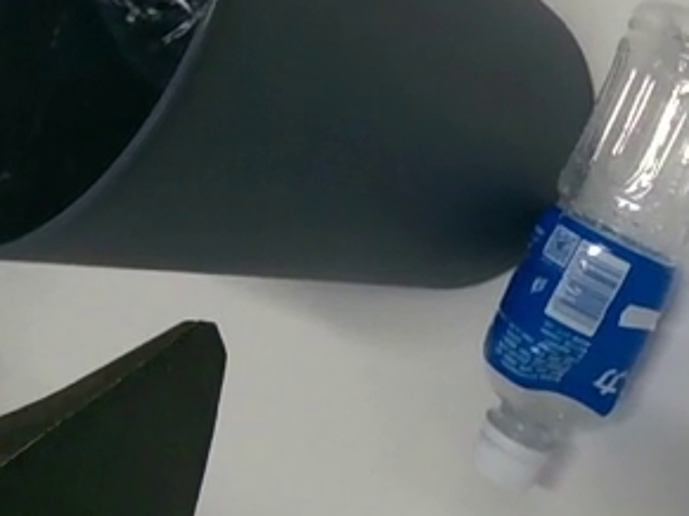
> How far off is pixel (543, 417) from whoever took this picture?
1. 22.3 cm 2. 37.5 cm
2.
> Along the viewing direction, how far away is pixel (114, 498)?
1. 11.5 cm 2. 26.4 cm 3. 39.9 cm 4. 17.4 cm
1.
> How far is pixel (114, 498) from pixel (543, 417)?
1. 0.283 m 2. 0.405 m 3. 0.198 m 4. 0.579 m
1.
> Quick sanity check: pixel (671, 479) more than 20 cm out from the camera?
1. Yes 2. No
1.
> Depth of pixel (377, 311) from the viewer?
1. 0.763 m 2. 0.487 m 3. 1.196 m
2.
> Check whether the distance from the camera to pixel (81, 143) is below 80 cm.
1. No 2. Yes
2.
